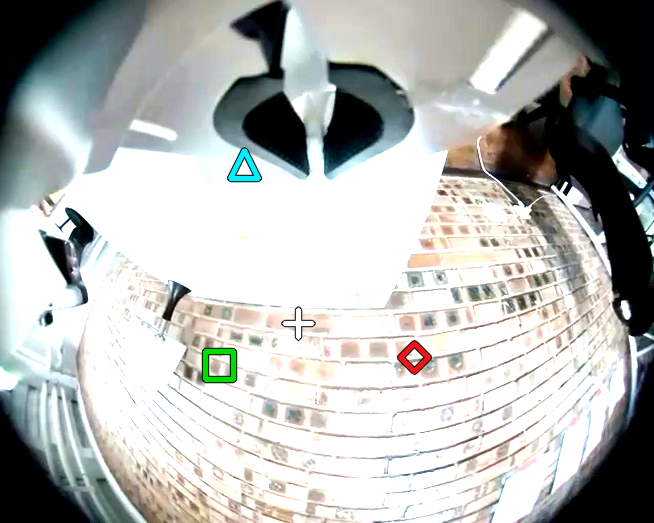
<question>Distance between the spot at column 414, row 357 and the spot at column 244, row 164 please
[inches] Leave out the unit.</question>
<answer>18.8</answer>
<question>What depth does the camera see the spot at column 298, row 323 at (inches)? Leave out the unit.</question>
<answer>16.4</answer>
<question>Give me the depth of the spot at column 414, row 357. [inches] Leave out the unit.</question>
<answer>12.0</answer>
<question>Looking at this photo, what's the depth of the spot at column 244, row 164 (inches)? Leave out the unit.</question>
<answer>4.5</answer>
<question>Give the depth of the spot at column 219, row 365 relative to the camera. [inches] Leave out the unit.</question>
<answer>14.7</answer>
